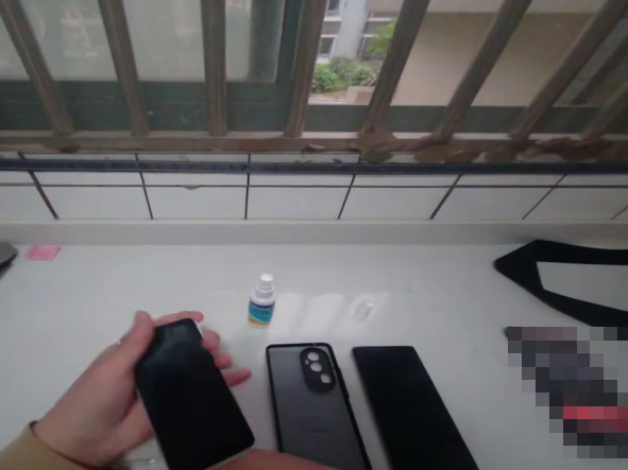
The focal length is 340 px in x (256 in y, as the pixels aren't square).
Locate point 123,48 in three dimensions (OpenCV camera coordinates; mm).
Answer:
(-203, -267, 349)

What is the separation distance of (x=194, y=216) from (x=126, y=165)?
0.14 m

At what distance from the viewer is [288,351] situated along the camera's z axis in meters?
0.38

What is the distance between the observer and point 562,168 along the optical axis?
57.7 cm

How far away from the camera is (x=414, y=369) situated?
15.55 inches

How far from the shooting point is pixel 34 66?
0.34 meters

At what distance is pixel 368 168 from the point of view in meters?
0.51

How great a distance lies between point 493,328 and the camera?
48.9 centimetres

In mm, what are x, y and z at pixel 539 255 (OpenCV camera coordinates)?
(342, 48, 633)

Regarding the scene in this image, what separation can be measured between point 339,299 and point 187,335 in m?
0.26

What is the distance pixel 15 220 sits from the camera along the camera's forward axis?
445 millimetres

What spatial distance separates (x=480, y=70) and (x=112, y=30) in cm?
40.6

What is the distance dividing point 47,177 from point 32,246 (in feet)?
0.52

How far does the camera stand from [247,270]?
521 mm

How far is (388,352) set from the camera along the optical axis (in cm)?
40.9

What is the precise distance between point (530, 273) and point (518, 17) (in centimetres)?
43.2

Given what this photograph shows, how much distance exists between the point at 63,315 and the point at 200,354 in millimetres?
364

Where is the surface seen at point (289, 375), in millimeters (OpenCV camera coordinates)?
(-27, 204, 359)
